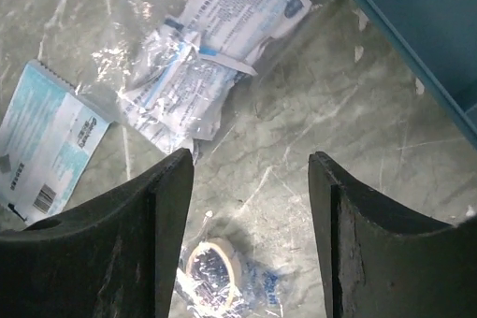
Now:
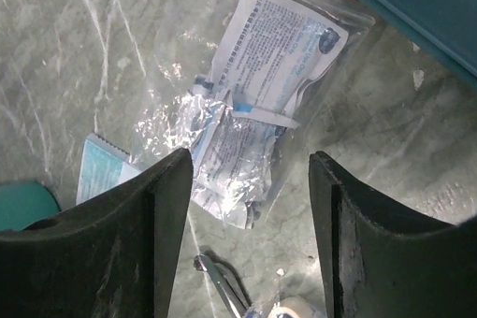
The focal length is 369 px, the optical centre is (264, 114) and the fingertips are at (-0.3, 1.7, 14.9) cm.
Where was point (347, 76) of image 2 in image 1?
[302, 41]
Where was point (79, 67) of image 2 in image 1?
out of view
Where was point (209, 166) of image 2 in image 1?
[166, 101]
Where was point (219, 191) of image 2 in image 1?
[171, 125]
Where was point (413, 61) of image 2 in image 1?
[357, 38]
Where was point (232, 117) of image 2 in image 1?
[197, 58]
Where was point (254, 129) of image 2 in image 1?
[216, 71]
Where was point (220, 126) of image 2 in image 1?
[183, 65]
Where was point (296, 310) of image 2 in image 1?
[220, 247]
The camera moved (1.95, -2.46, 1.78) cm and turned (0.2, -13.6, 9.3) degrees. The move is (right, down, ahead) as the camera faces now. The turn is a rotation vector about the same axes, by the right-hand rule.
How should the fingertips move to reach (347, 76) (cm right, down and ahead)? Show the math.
Same point in image 1: (302, 41)
Lens distortion: small
Corrected for the turn = (302, 41) rotated by (-0.2, 13.6, -9.3) degrees = (381, 26)
Parallax in y = 26 - 76 = -50 px
Pixels from centre = 26 - 114 = -88 px
Depth = (focal length × move down - pixels from centre × move ahead) / parallax = (369 × (-2.46) - (-88) × 1.78) / (-50) = (-907.74 - (-156.64)) / (-50) = -751.1 / (-50) = 15.0 cm
Right of the camera = (x - centre x) × depth / focal length = (347 - 264) × 15.0 / 369 = 3.4 cm
Down from the camera = (y - centre y) × depth / focal length = (76 - 114) × 15.0 / 369 = -1.5 cm
From the fingertips = (right, down, depth) - fingertips = (3.4, -1.5, 15.0) - (-0.3, 1.7, 14.9) = (3.7, -3.2, 0.1) cm
Would closing now pinch that exact spot? no
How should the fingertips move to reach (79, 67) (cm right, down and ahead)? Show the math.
Same point in image 1: out of view, so can't triangulate
Depth ≈ 20.8 cm
Right of the camera = (x - centre x) × depth / focal length = (79 - 264) × 20.8 / 369 = -10.4 cm
Down from the camera = (y - centre y) × depth / focal length = (67 - 114) × 20.8 / 369 = -2.6 cm
From the fingertips = (right, down, depth) - fingertips = (-10.4, -2.6, 20.8) - (-0.3, 1.7, 14.9) = (-10.1, -4.3, 5.9) cm
Would closing now pinch that exact spot? no
